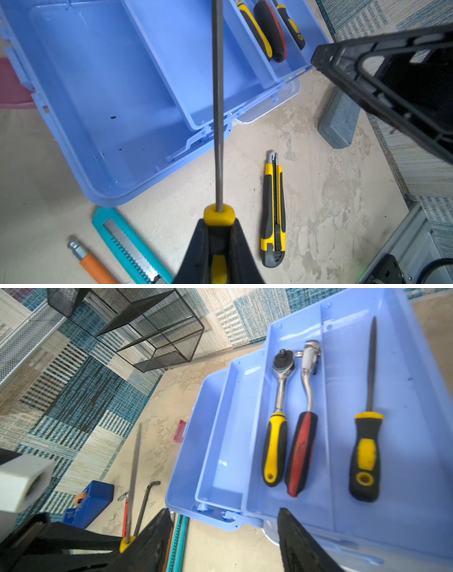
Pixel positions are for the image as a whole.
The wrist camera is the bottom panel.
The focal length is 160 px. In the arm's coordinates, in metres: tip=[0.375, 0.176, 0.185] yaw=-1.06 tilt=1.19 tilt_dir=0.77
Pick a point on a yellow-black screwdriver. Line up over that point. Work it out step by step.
Yellow-black screwdriver: at (365, 457)
Spot straight below the gripper: (253, 527)
Offset right in the picture ≈ 0.086 m
Offset up in the picture ≈ 0.033 m
Picture right, in the arm's axes = (cos(yaw), sin(yaw)) = (cos(-1.06), sin(-1.06)) = (0.489, -0.872)
Picture up, in the arm's axes = (-sin(yaw), cos(yaw)) = (0.872, 0.489)
Move = offset right × picture right + offset up × picture up = 0.086 × (0.489, -0.872) + 0.033 × (0.872, 0.489) = (0.071, -0.059) m
New position = tip + move = (0.375, 0.176) + (0.071, -0.059) = (0.446, 0.117) m
Length of the move = √(0.071² + (-0.059)²) = 0.092 m
Lined up before the move (within 0.02 m)? 0.092 ≥ 0.02, so no
